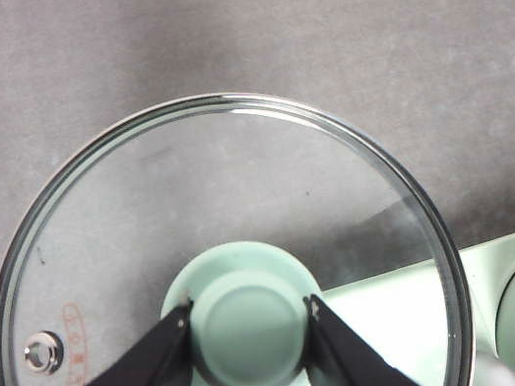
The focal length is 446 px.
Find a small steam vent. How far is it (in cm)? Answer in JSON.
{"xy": [42, 351], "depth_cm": 14.8}
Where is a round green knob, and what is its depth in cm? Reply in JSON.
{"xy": [248, 326], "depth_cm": 10.5}
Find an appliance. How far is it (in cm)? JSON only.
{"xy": [391, 307], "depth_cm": 29.9}
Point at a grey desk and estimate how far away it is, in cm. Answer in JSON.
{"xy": [223, 37], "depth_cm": 42.8}
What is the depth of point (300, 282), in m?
0.12
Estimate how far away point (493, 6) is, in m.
0.46
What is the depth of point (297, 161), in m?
0.41
